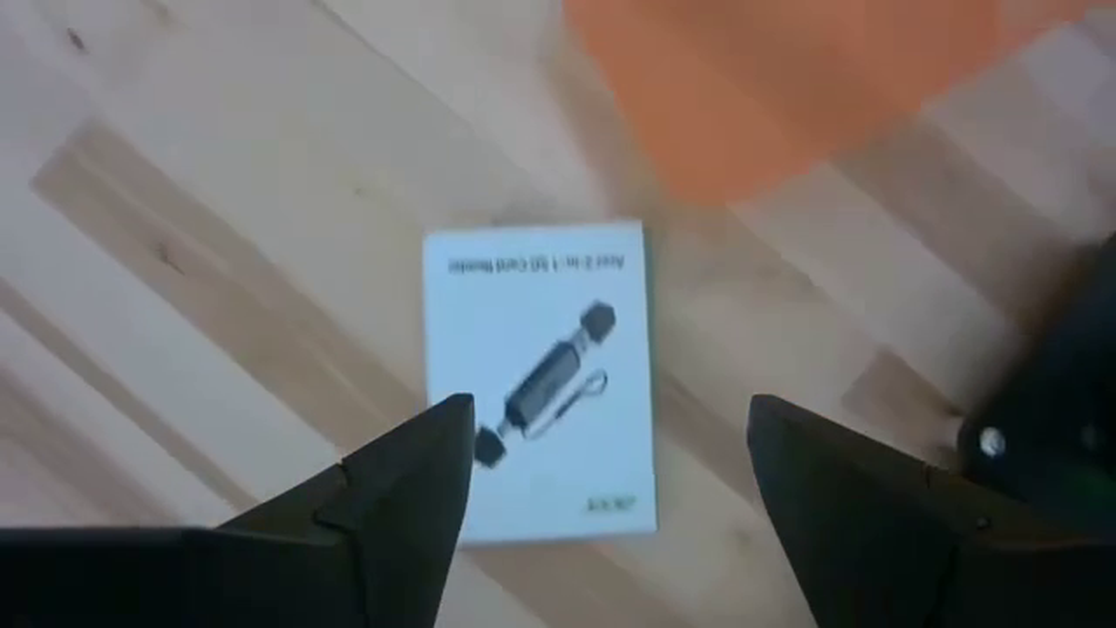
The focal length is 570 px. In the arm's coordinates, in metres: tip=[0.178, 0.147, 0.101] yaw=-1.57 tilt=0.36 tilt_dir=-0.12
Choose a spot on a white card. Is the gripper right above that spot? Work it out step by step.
White card: pixel (541, 375)
Going straight down, the gripper lands at: (575, 365)
Offset right in the image ~ -0.013 m
Offset up in the image ~ -0.004 m
Image right, in the arm's axes = (cos(yaw), sin(yaw)) = (cos(-1.57), sin(-1.57)) = (0.001, -1.000)
Image up, in the arm's axes = (-sin(yaw), cos(yaw)) = (1.000, 0.001)
Move = offset right * image right + offset up * image up = -0.013 * (0.001, -1.000) + (-0.004) * (1.000, 0.001) = (-0.004, 0.013) m
Target = tip + move = (0.178, 0.147) + (-0.004, 0.013) = (0.174, 0.160) m
Distance to move = sqrt((-0.004)**2 + 0.013**2) = 0.014 m
Lined up (within 0.02 m)? 0.014 < 0.02, so yes
